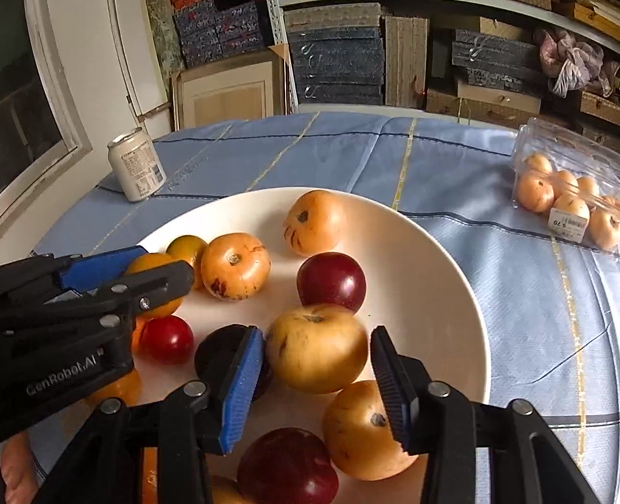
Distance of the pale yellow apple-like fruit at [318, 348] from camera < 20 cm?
yes
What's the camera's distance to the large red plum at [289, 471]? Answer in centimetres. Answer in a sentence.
The large red plum at [289, 471] appears at a camera distance of 8.1 cm.
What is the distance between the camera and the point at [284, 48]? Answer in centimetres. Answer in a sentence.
The point at [284, 48] is at a depth of 96.8 cm.
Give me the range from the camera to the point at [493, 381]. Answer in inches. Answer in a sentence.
Seen from the camera, the point at [493, 381] lies at a depth of 5.1 in.
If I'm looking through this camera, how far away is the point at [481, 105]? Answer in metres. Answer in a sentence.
From where the picture was taken, the point at [481, 105] is about 0.856 m away.
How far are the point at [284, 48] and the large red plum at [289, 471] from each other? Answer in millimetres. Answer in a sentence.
The Euclidean distance from the point at [284, 48] to the large red plum at [289, 471] measures 1273 mm.
